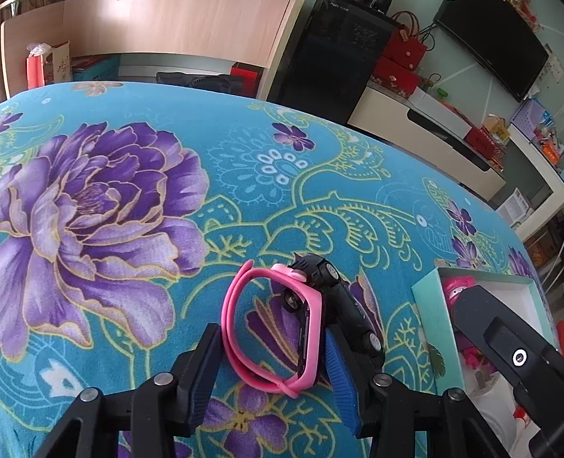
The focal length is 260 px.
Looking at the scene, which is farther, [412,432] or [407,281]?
[407,281]

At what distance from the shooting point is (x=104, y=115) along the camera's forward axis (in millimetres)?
201

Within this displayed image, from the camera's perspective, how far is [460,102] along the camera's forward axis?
1320 mm

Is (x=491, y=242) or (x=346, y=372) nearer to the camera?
(x=346, y=372)

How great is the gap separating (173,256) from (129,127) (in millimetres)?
148

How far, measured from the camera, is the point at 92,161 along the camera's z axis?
16.1 centimetres

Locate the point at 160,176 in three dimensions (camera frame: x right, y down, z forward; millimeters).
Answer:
(-87, -40, 172)

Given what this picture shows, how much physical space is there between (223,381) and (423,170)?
1.173 ft

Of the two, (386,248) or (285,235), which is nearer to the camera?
(285,235)

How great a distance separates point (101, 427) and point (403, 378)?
0.547 feet

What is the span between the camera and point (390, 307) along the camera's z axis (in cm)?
16.8

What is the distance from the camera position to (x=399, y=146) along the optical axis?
1.30 meters

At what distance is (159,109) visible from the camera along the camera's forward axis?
225 mm

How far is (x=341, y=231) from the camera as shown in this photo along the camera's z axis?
196 mm

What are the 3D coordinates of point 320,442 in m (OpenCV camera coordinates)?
(0.021, 0.107, 0.097)

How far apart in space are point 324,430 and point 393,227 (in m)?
0.18

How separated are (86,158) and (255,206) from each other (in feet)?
0.48

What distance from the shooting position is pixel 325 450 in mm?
95

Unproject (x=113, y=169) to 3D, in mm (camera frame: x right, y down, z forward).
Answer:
(-126, -50, 163)

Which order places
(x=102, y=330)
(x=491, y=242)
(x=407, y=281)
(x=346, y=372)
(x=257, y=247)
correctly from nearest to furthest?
1. (x=346, y=372)
2. (x=102, y=330)
3. (x=257, y=247)
4. (x=407, y=281)
5. (x=491, y=242)

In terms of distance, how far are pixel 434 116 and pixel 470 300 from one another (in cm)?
146.9

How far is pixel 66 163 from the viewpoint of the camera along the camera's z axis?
0.497 ft

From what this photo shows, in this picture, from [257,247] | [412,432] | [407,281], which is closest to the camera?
[412,432]
